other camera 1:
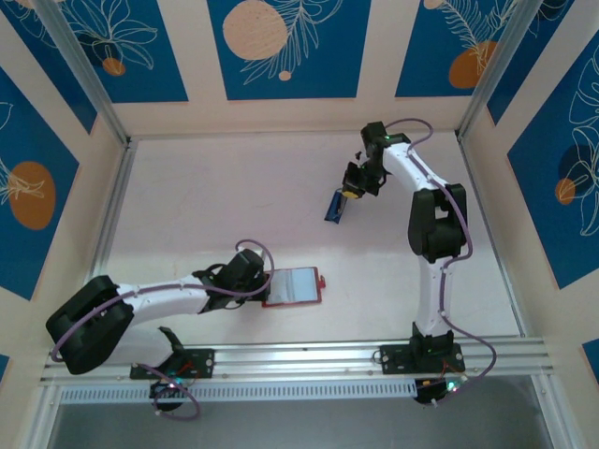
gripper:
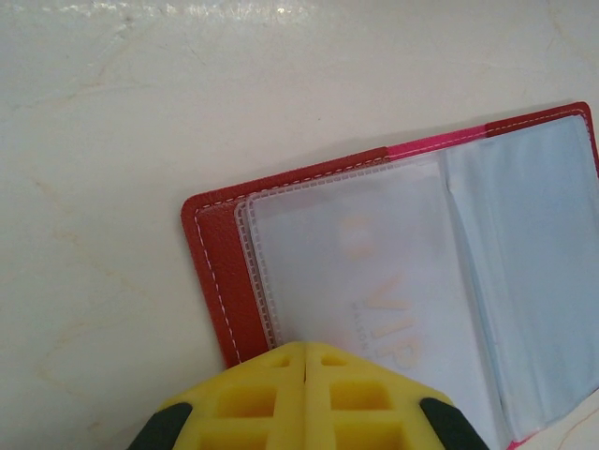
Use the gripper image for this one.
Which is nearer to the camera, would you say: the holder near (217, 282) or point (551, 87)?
The holder near (217, 282).
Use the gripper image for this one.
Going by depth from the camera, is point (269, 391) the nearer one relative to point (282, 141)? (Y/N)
Y.
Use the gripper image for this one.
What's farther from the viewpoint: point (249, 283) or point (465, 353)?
Point (465, 353).
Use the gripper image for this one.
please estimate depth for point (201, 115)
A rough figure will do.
Roughly 9 cm.
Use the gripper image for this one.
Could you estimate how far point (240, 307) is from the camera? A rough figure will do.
Roughly 9 cm.
